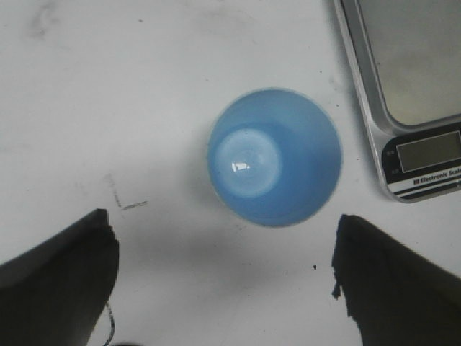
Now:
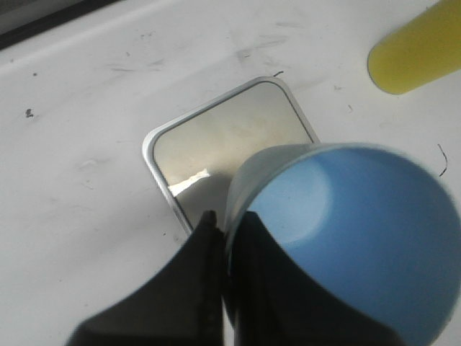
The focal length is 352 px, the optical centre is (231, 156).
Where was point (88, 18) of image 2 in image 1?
out of view
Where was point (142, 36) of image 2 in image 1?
out of view
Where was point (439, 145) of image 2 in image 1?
out of view
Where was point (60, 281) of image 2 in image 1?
[203, 82]
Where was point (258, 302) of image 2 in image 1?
on the gripper
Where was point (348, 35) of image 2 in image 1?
out of view
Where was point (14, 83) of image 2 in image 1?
out of view
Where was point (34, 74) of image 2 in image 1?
out of view
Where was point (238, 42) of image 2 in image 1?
out of view
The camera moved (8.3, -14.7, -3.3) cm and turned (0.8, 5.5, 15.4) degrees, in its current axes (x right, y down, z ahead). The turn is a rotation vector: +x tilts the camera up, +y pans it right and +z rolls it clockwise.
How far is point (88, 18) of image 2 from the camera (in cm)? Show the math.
Match in image 1: out of view, so can't triangulate
Depth by eye: about 33.6 cm
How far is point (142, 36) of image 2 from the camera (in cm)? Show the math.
Match in image 1: out of view, so can't triangulate
Depth by eye: about 34.4 cm
